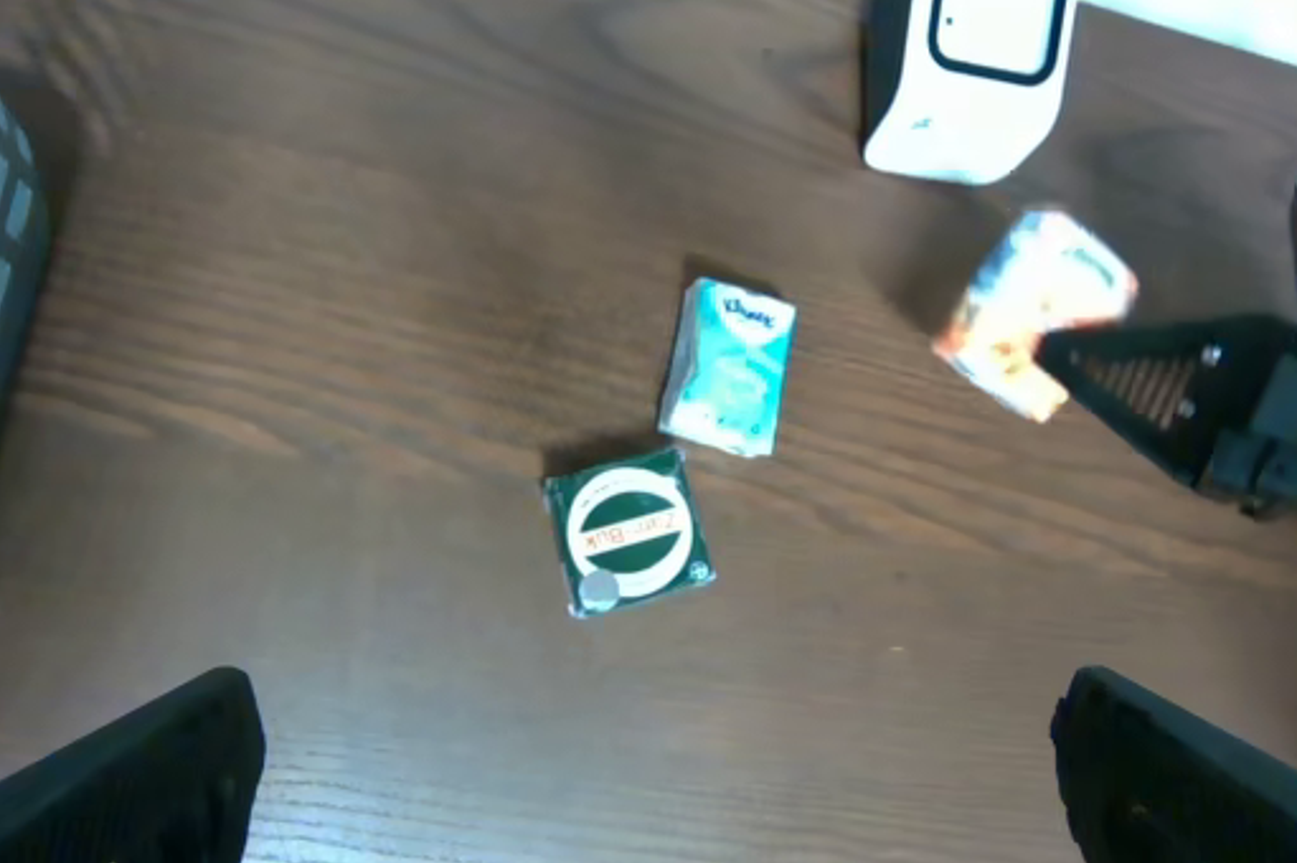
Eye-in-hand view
> The teal packet @ (732, 349) — real length?
~3.0 in.
